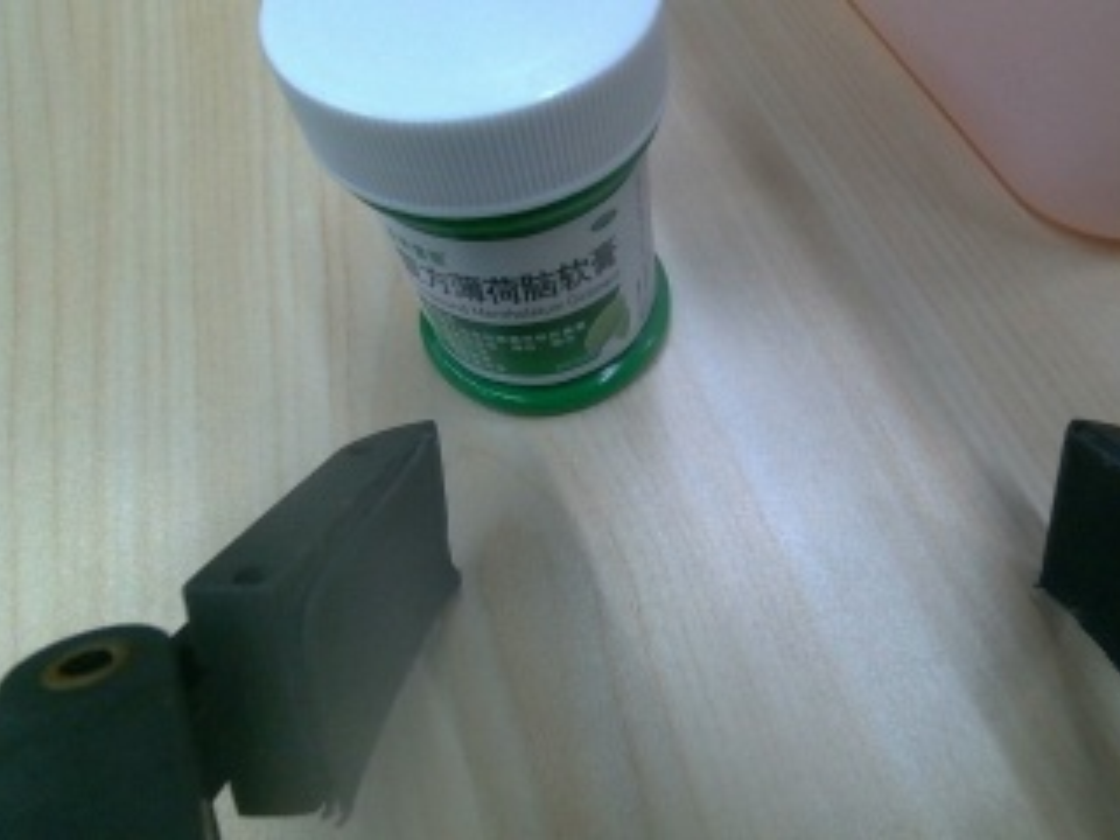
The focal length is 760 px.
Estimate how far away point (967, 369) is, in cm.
11.6
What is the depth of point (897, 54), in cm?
15.2
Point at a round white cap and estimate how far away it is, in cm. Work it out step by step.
Pixel: (474, 103)
Edges: (292, 108), (659, 108)
Span in the image = 659 − 292 = 367 px
Real span ≈ 3.4 cm
Distance from the camera = focal length × real span ÷ span in the image = 760 × 3.4 ÷ 367 = 7.0 cm
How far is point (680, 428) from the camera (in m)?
0.11
